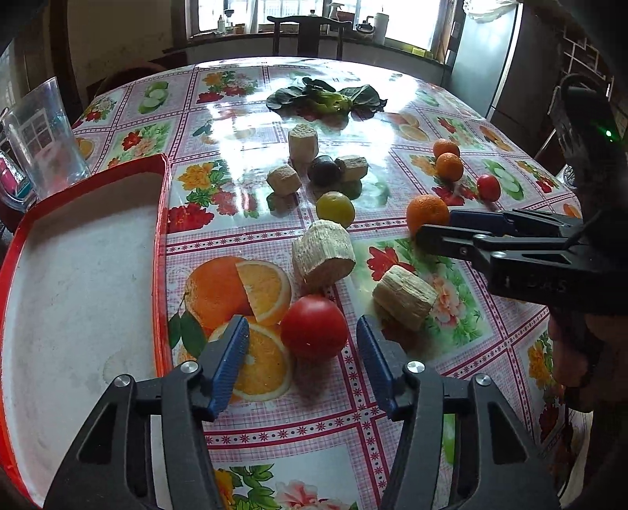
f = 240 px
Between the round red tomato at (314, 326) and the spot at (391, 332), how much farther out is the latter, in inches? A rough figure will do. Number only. 1
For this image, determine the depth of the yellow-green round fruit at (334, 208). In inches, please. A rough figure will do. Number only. 6
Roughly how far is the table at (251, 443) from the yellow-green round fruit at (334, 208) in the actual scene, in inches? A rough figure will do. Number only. 6
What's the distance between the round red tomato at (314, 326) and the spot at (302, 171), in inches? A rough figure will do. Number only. 6
